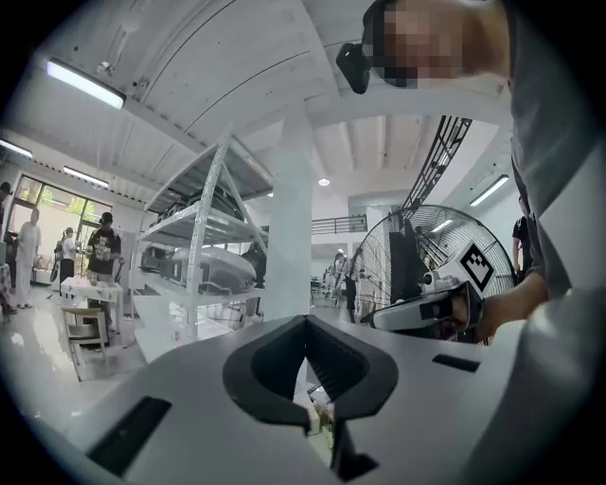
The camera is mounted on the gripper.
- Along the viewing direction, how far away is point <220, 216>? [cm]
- 67.5cm
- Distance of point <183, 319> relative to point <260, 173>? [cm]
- 137.4cm
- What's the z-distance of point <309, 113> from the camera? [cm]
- 111.8cm
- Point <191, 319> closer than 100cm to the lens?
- Yes
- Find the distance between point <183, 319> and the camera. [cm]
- 92.8cm
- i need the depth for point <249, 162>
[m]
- 0.852m
